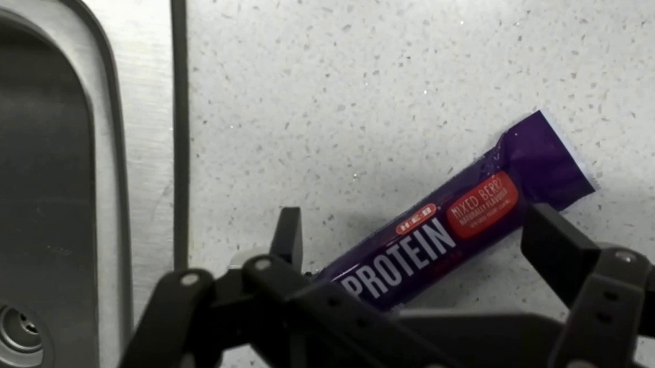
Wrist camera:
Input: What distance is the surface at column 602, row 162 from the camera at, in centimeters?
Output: 20.0 cm
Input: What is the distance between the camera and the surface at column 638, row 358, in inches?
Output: 8.7 in
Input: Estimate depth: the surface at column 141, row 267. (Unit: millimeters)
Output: 220 mm
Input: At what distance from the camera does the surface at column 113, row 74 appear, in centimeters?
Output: 20.0 cm
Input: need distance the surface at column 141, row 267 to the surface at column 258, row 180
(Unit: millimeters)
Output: 79 mm
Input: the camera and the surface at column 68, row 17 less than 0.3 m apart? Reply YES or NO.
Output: YES
